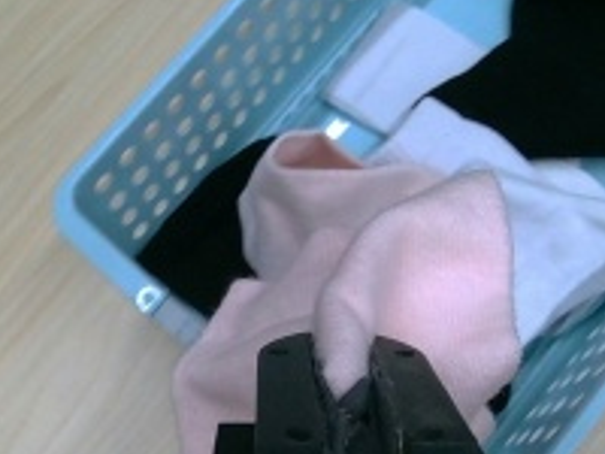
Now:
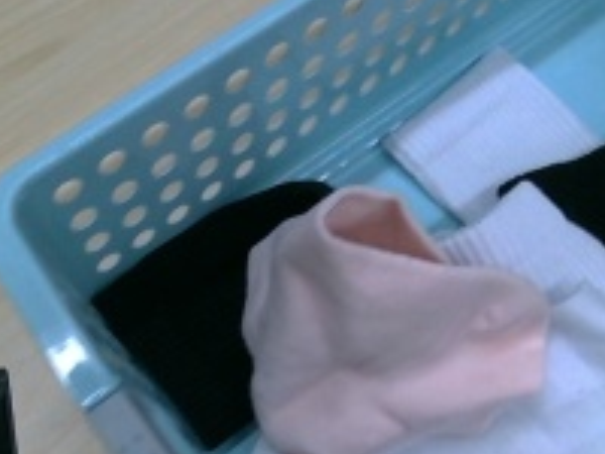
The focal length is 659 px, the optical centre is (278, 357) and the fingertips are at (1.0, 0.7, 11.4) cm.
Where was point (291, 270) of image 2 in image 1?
[262, 198]
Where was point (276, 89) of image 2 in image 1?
[228, 77]
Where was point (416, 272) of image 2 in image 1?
[344, 179]
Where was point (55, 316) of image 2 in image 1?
[121, 266]
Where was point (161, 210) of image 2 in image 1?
[168, 184]
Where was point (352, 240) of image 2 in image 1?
[296, 167]
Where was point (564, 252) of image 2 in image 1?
[462, 142]
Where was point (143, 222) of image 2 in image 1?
[158, 195]
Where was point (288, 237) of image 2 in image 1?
[255, 176]
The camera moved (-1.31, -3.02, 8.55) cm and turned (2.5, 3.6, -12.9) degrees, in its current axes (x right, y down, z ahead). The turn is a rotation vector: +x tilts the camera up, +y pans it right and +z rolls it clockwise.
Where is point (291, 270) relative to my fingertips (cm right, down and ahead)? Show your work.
In image 1: (262, 198)
Lens distortion: small
Corrected for the turn = (262, 198) rotated by (-2.5, -3.6, 12.9) degrees = (254, 223)
Shift in y = 223 - 270 = -47 px
Pixels from centre = 223 - 357 = -134 px
Depth = (focal length × move down - pixels from centre × move ahead) / shift = (659 × (-3.02) - (-134) × 8.55) / (-47) = (-1990.18 - (-1145.7)) / (-47) = -844.48 / (-47) = 18.0 cm
Right of the camera = (x - centre x) × depth / focal length = (291 - 278) × 18.0 / 659 = 0.4 cm
Down from the camera = (y - centre y) × depth / focal length = (270 - 357) × 18.0 / 659 = -2.4 cm
Offset = (right, down, depth) - fingertips = (0.4, -2.4, 18.0) - (1.0, 0.7, 11.4) = (-0.6, -3.1, 6.6) cm
If I closed now, would that point be between the fingertips? no
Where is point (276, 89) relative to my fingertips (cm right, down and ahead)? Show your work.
In image 1: (228, 77)
Lens distortion: small
Corrected for the turn = (228, 77) rotated by (-2.5, -3.6, 12.9) degrees = (248, 101)
Shift in x = 248 - 276 = -28 px
Pixels from centre = 248 - 278 = -30 px
Depth = (focal length × move right - pixels from centre × move ahead) / shift = (659 × (-1.31) - (-30) × 8.55) / (-28) = (-863.29 - (-256.5)) / (-28) = -606.79 / (-28) = 21.7 cm
Right of the camera = (x - centre x) × depth / focal length = (276 - 278) × 21.7 / 659 = -0.1 cm
Down from the camera = (y - centre y) × depth / focal length = (89 - 357) × 21.7 / 659 = -8.8 cm
Offset = (right, down, depth) - fingertips = (-0.1, -8.8, 21.7) - (1.0, 0.7, 11.4) = (-1.1, -9.5, 10.3) cm
If I closed now, would that point be between the fingertips? no
